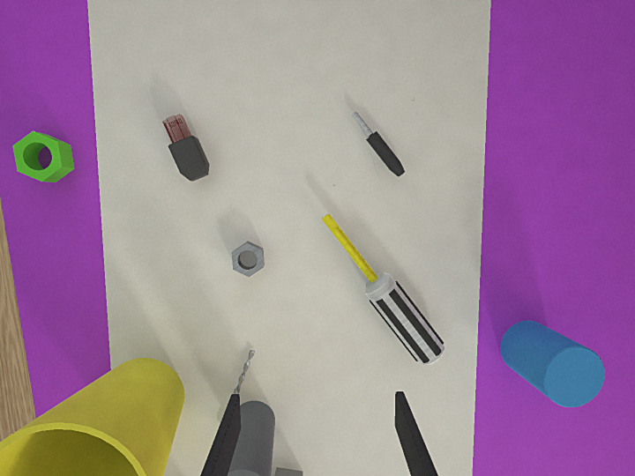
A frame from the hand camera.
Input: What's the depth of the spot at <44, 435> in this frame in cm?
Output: 20.1 cm
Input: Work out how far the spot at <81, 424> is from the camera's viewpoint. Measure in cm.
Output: 16.5 cm
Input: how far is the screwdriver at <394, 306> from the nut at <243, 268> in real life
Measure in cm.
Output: 9.9 cm
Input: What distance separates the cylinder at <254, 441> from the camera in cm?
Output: 22.3 cm
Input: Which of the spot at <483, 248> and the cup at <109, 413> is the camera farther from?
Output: the spot at <483, 248>
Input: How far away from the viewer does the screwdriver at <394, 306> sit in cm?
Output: 24.4 cm
